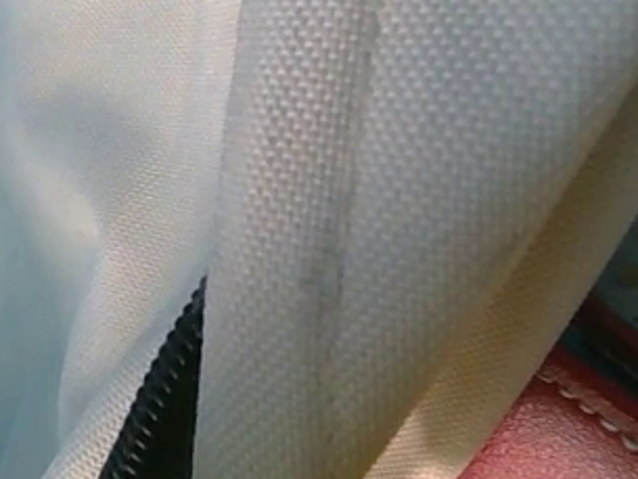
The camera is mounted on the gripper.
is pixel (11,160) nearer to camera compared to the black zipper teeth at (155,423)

no

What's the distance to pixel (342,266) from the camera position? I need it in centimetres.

The range from the camera to pixel (342,266) is 6.8 centimetres.

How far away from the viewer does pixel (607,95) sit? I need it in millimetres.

The depth of pixel (607,95) is 63 millimetres.

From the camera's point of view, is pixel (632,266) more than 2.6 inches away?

yes

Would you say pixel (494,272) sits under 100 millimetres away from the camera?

yes

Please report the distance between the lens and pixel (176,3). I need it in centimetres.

Pixel (176,3) is at a depth of 12.4 centimetres.

